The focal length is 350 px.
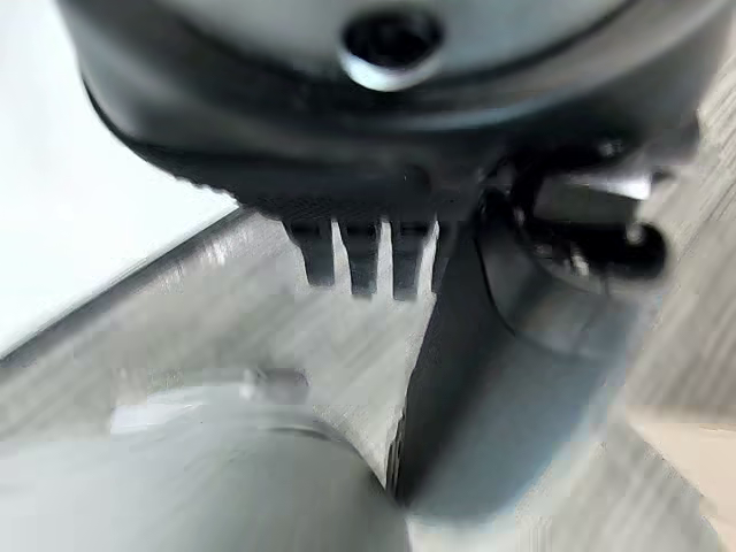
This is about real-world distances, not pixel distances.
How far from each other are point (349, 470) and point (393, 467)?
0.020 m

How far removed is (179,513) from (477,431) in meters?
0.092

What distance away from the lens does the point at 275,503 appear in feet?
0.322

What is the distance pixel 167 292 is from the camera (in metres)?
0.532

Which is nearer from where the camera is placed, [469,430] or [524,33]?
[524,33]

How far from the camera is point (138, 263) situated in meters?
0.516

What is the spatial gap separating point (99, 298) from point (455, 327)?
0.619 meters

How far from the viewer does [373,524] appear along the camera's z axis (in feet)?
0.296

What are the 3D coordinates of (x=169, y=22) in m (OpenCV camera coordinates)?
(-0.026, -0.032, 0.042)

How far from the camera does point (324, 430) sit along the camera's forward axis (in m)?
0.122

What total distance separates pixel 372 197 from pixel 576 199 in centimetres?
3.3

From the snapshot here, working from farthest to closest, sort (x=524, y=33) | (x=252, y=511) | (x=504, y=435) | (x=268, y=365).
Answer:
1. (x=268, y=365)
2. (x=252, y=511)
3. (x=504, y=435)
4. (x=524, y=33)

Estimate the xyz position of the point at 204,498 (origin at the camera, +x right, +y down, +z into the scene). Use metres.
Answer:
(-0.054, 0.062, 0.104)

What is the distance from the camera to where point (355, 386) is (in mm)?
586

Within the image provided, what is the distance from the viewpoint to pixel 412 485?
0.084 meters

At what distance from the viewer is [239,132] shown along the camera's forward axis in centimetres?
5.2

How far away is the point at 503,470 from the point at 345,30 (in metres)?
0.082

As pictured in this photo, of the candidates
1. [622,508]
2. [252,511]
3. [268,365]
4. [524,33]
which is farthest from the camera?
[622,508]

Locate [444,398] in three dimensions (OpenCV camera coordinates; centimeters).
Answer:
(1.2, 2.2, 7.0)

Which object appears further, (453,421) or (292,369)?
(292,369)

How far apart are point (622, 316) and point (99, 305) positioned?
0.642 metres

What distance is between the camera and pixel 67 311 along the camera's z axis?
0.487 meters
